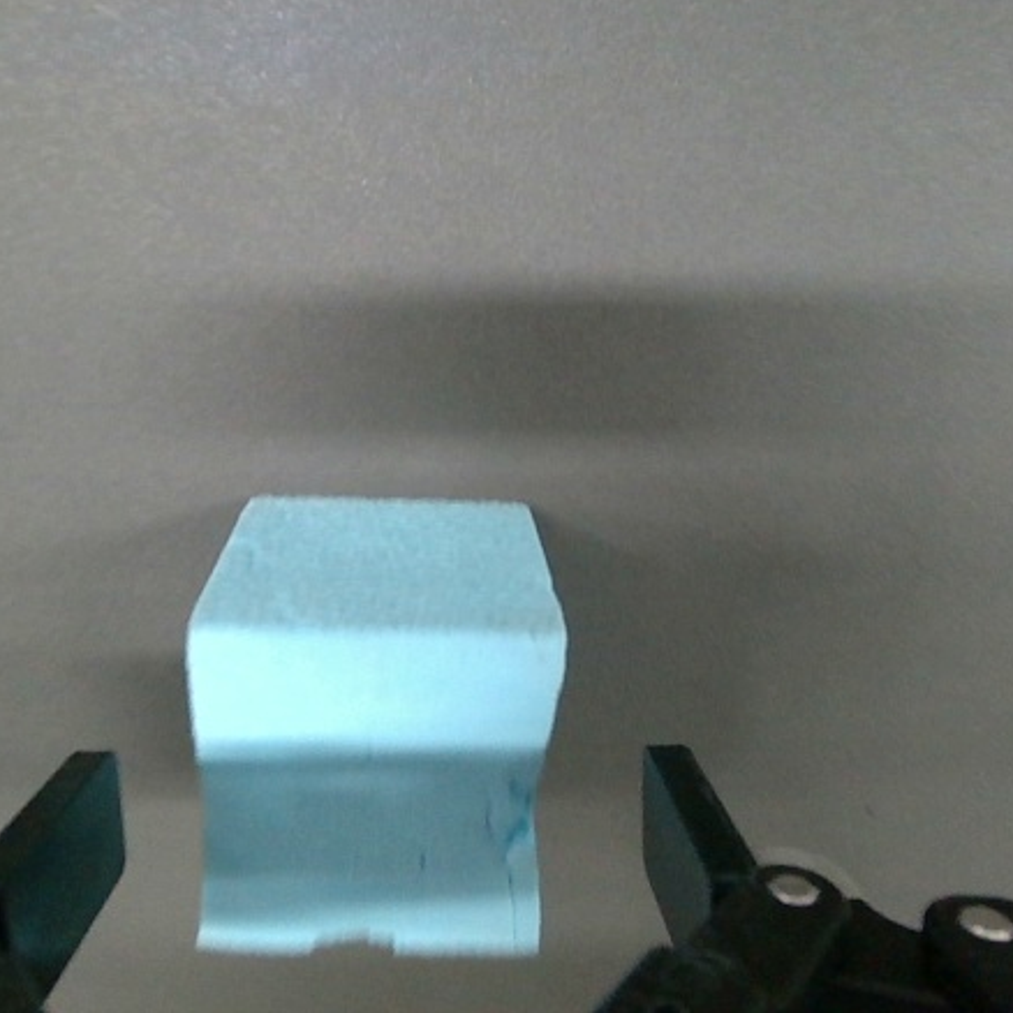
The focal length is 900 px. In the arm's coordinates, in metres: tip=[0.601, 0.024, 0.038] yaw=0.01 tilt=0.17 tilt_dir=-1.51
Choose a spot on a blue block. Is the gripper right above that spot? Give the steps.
Blue block: pixel (375, 641)
Where the gripper would land: (385, 806)
Offset right in the image ~ 0.001 m
Offset up in the image ~ 0.045 m
Image right, in the arm's axes = (cos(yaw), sin(yaw)) = (cos(0.01), sin(0.01)) = (1.000, 0.010)
Image up, in the arm's axes = (-sin(yaw), cos(yaw)) = (-0.010, 1.000)
Move = offset right * image right + offset up * image up = 0.001 * (1.000, 0.010) + 0.045 * (-0.010, 1.000) = (0.001, 0.045) m
Target = tip + move = (0.601, 0.024) + (0.001, 0.045) = (0.602, 0.069) m
Length of the move = sqrt(0.001**2 + 0.045**2) = 0.045 m
Lined up (within 0.02 m)? 0.045 >= 0.02, so no
